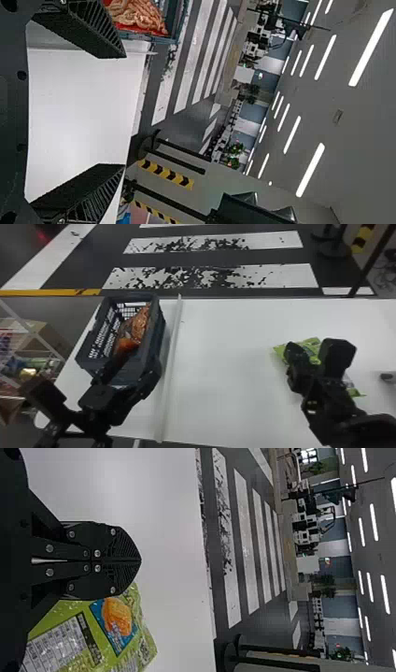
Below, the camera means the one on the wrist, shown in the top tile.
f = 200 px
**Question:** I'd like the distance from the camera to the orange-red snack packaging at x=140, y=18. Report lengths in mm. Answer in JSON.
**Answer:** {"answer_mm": 369}

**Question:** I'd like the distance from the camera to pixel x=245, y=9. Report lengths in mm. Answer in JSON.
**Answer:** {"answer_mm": 5898}

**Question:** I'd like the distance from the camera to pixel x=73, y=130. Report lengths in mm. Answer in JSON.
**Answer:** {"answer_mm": 483}

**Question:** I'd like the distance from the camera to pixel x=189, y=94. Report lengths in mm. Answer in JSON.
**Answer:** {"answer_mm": 3902}

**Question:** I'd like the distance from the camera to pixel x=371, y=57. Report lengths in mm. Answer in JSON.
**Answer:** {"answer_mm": 3233}

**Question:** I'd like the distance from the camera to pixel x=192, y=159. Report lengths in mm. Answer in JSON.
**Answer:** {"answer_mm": 3307}

